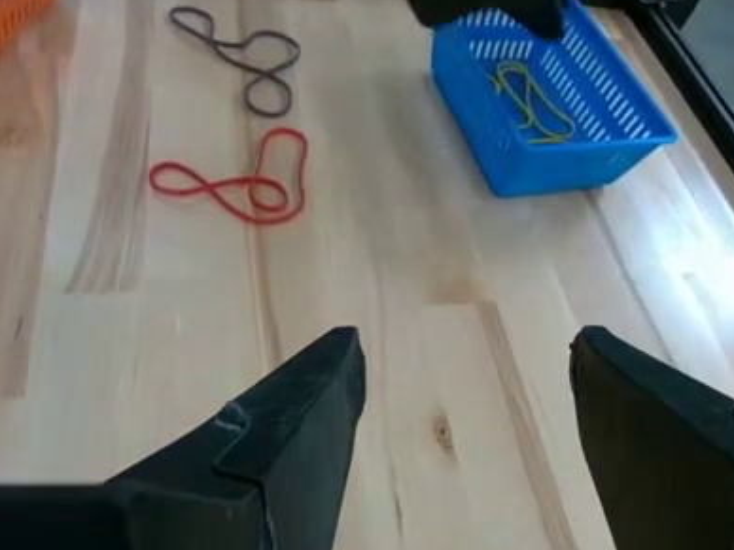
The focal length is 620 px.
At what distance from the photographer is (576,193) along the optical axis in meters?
0.390

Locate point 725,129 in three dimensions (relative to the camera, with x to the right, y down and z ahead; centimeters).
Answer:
(27.4, -11.1, 44.5)

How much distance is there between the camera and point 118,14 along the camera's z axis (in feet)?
1.318

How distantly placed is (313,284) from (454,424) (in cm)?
9.8

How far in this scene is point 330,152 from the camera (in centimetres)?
36.8

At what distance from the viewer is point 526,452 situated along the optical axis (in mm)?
284

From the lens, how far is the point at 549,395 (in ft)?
0.995

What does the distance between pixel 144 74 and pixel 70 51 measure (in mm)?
44

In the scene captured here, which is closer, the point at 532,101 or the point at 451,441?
the point at 451,441

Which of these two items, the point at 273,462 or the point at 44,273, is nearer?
the point at 273,462

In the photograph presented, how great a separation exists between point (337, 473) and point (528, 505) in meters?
0.210

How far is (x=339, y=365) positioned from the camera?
0.291 feet

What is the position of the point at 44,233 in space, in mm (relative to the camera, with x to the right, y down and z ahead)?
(-152, -20, 303)

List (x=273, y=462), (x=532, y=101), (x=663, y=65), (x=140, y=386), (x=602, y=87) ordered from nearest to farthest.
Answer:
(x=273, y=462) < (x=140, y=386) < (x=602, y=87) < (x=532, y=101) < (x=663, y=65)

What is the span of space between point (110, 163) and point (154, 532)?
327 millimetres

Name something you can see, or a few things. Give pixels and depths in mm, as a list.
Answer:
- tabletop (383, 352): 300 mm

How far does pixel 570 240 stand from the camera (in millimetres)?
365

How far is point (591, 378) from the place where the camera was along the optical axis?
0.094m
